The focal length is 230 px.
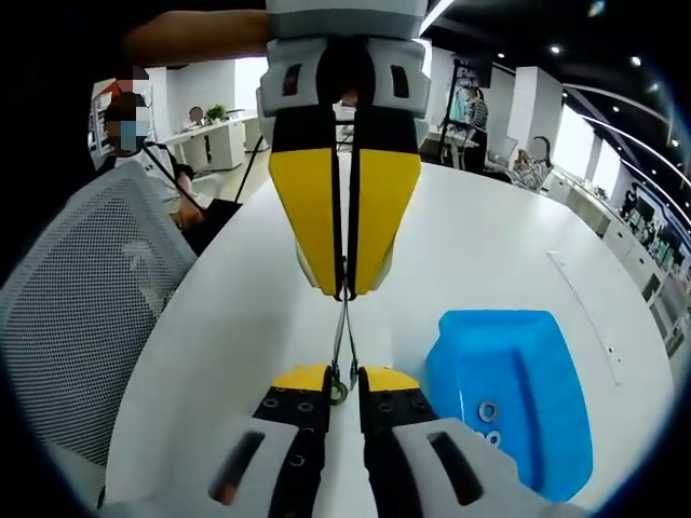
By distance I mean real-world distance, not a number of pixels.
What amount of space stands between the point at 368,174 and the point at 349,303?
158 millimetres

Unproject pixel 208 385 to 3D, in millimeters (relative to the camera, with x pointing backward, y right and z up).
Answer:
(-134, -106, -94)

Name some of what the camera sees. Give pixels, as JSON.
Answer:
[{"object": "tweezers", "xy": [342, 335]}]

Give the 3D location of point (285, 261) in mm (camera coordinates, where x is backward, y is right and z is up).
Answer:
(-252, -69, 2)

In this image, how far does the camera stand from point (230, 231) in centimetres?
29.3

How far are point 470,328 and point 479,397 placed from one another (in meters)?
0.06

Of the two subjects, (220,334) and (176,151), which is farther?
(176,151)

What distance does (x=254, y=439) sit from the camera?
0.05 meters

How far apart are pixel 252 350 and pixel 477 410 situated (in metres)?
0.19

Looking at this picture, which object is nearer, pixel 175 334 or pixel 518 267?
pixel 175 334

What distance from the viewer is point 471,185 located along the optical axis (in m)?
0.54

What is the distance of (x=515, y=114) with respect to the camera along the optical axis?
2481 mm

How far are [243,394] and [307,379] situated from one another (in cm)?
8.6

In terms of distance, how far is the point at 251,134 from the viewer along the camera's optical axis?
328.6cm

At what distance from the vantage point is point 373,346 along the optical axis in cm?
17.7

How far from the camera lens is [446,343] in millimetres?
128

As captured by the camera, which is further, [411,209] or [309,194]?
[411,209]

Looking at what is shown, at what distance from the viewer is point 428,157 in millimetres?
2351
